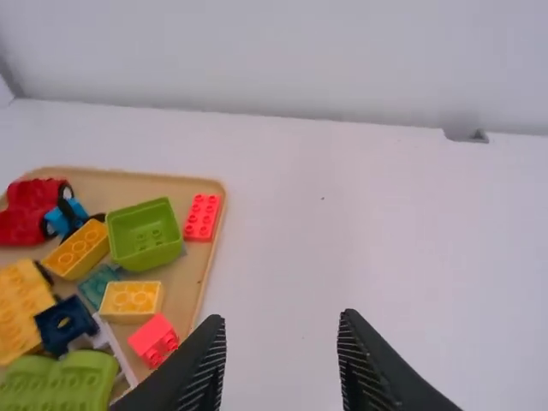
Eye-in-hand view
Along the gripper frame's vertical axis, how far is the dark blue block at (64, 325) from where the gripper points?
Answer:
The up/down move of the end effector in its own frame that lines it up with the dark blue block at (64, 325) is 12.2 cm down.
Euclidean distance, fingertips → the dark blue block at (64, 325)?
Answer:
The fingertips are 24.1 cm from the dark blue block at (64, 325).
